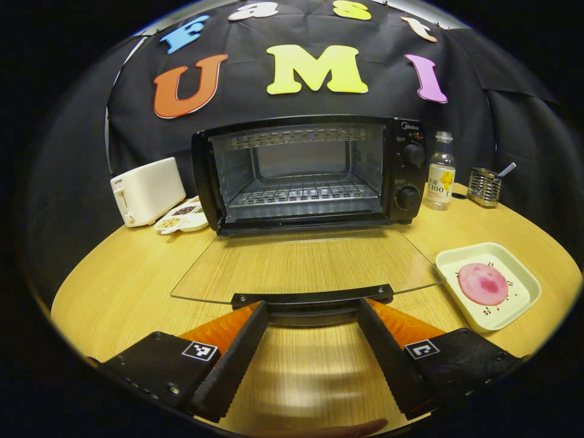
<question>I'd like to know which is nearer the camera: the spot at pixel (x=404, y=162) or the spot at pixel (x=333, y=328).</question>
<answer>spot at pixel (x=333, y=328)</answer>
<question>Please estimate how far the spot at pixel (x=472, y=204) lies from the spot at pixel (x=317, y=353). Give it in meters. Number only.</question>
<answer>0.501</answer>
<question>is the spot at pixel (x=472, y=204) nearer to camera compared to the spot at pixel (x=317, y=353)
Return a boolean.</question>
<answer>false</answer>
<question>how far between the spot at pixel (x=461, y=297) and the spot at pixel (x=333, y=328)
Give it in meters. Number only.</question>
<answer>0.130</answer>
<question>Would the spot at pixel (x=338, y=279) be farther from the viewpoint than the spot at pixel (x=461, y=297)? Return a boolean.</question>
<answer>true</answer>
